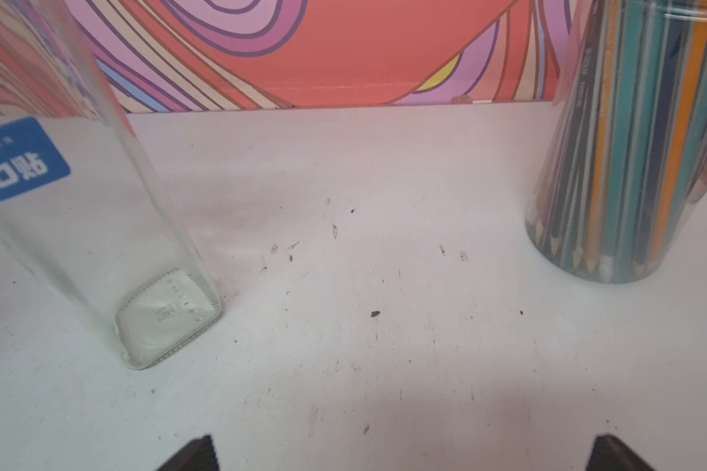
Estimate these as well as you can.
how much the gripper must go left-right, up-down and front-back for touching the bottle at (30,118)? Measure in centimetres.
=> 12.1 cm to the left, 6.3 cm up and 6.4 cm forward.
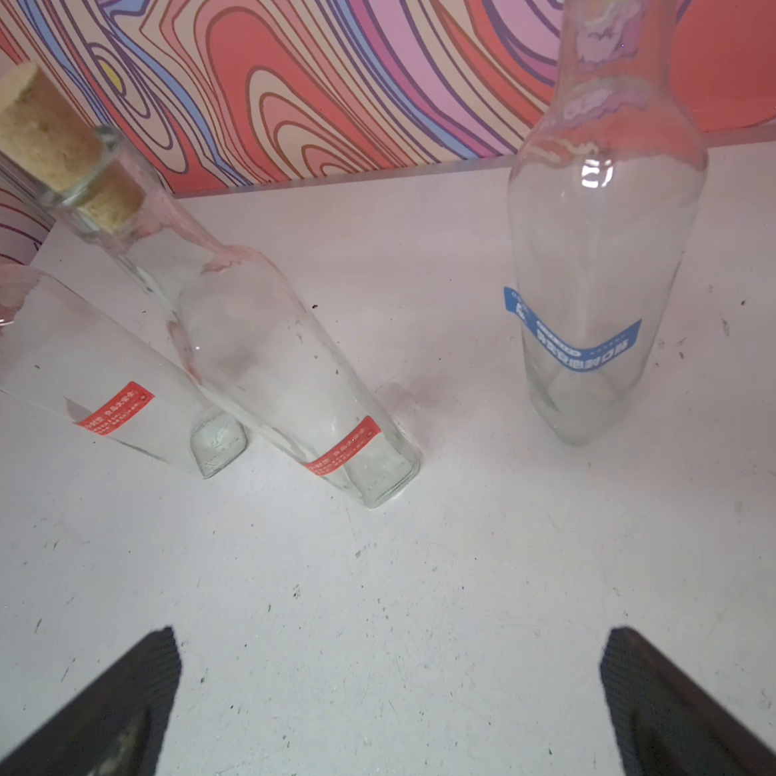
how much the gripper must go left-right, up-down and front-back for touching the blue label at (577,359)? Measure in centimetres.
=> 8.5 cm to the right, 1.0 cm up and 13.4 cm forward.
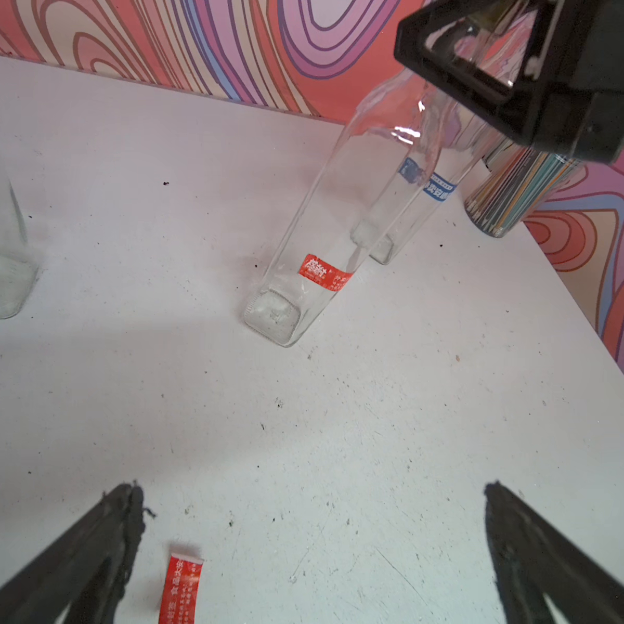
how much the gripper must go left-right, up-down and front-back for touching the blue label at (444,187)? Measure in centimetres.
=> 13.3 cm to the right, 3.2 cm up and 28.4 cm forward.
